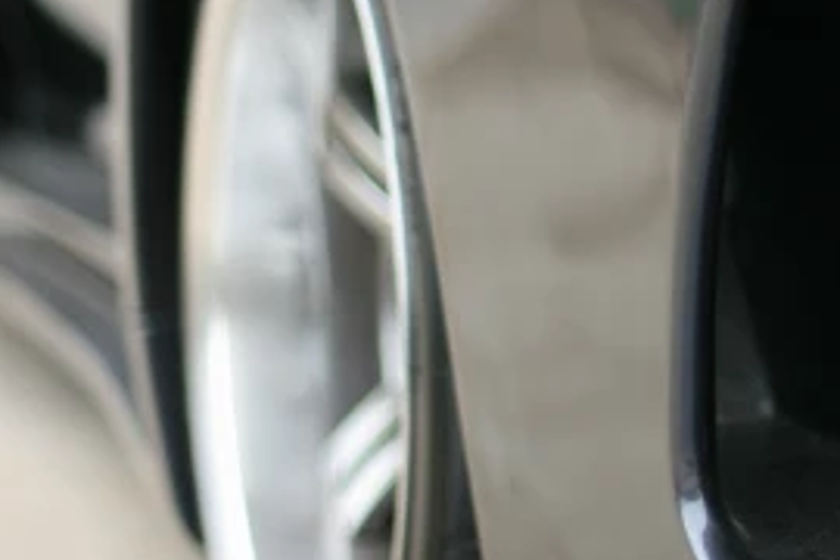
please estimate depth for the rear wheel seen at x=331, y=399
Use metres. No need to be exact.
2.71 metres

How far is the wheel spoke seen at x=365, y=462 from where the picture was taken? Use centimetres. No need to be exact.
264 centimetres

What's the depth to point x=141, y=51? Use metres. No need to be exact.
2.79 metres

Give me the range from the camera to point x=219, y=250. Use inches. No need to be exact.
106 inches

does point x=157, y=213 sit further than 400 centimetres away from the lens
No

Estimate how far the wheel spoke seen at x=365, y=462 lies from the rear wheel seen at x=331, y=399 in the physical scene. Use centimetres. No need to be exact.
8 centimetres

